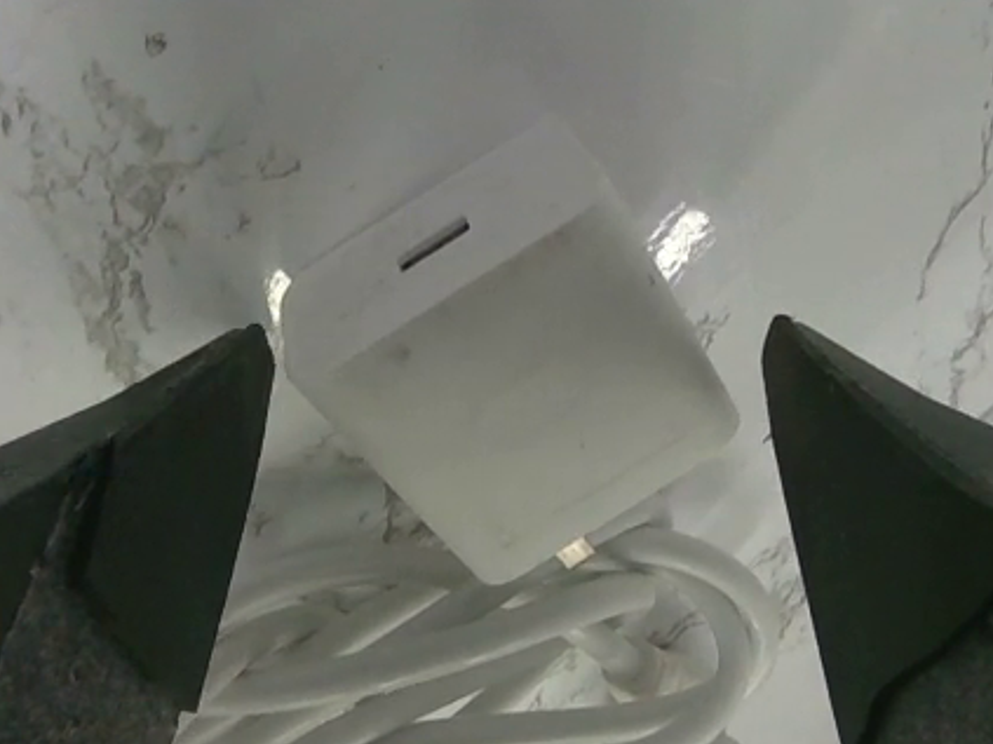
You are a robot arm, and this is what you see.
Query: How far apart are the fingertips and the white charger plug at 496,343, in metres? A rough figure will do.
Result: 0.02 m, roughly.
